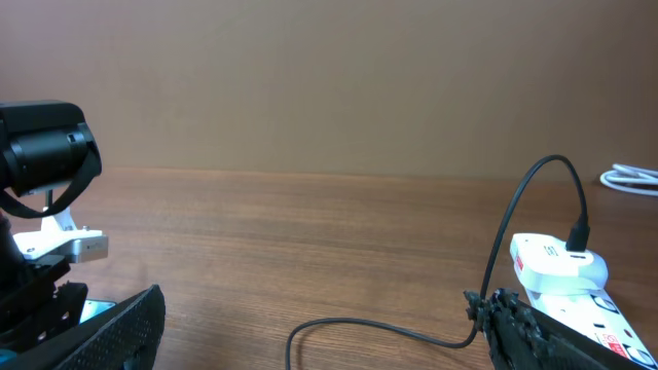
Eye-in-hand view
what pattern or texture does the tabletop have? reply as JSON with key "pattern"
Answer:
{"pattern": "wood grain"}
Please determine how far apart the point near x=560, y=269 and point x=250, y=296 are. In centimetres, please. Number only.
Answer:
30.1
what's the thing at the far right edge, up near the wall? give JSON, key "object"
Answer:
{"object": "coiled white cable"}
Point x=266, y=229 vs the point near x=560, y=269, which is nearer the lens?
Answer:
point near x=560, y=269
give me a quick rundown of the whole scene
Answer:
A brown wooden table runs back to a plain beige wall. On the right a black cable is plugged into a white device with printed markings, and a coiled white cable lies behind it. Black gripper fingers poke in along the bottom, and some black and white equipment stands at the left edge.
